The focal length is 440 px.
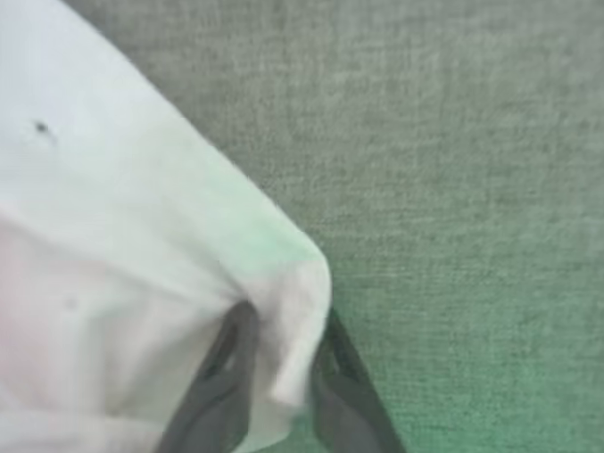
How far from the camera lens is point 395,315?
0.089 meters

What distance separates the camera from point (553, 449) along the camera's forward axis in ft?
0.295

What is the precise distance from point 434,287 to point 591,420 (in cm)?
4.1

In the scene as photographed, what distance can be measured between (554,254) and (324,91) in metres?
0.053

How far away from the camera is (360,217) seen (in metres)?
0.087

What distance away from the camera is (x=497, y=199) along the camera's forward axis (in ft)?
0.276

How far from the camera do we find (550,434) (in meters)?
0.090

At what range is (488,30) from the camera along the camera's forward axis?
0.079 meters

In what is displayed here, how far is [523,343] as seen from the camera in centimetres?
8.8

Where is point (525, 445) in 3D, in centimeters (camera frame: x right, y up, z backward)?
(4.5, -4.4, -9.0)

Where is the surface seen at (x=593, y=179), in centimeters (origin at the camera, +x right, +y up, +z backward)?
(5.2, 0.8, -8.2)

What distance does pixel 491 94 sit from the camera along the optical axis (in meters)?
0.081

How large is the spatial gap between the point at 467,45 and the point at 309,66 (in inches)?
1.11

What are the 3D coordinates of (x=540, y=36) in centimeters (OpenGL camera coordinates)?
(4.1, 3.3, -7.8)

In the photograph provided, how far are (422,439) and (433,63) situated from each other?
74mm

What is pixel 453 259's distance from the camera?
87 millimetres
